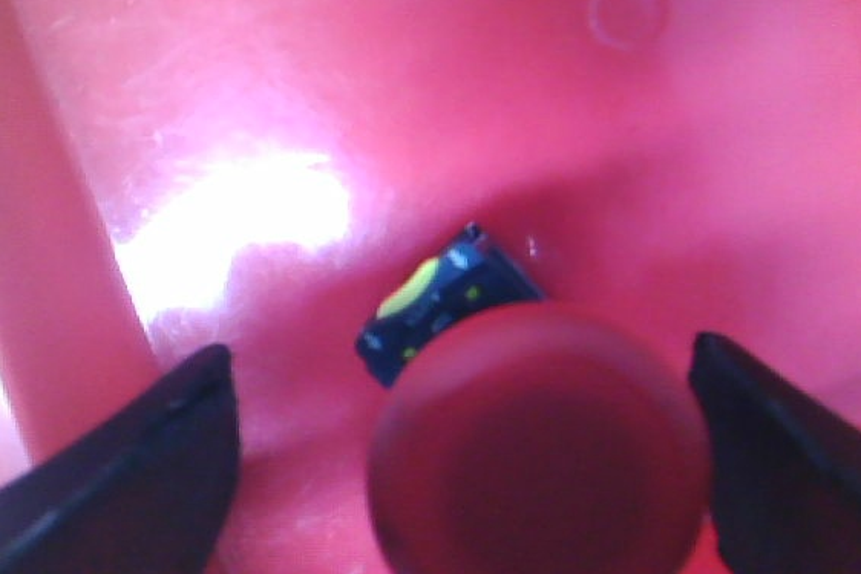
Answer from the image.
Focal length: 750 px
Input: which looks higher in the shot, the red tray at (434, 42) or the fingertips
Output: the red tray at (434, 42)
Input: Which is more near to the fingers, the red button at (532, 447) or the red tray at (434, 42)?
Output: red button
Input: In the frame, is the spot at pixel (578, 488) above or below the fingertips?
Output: below
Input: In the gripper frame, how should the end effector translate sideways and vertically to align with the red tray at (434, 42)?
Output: 9 mm left, 45 mm up
